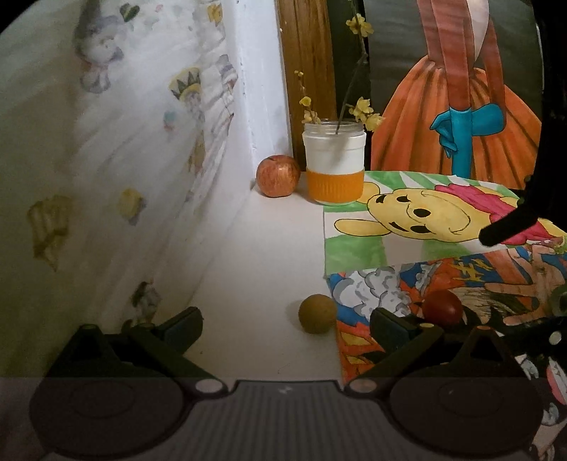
> Need the farther of point (178,174) and point (356,126) from the camera. Answer in a sentence.
Point (356,126) is further.
> camera to point (372,182) distance pls
Answer in a sentence.
I'd say 15.2 in.
> From point (372,182), how far is point (163,181)? Tell me briefly.
Straight line: 13.0 in.
> Looking at this photo, what's the depth of point (163,181)? Tell me briefly.
Approximately 5.2 in.
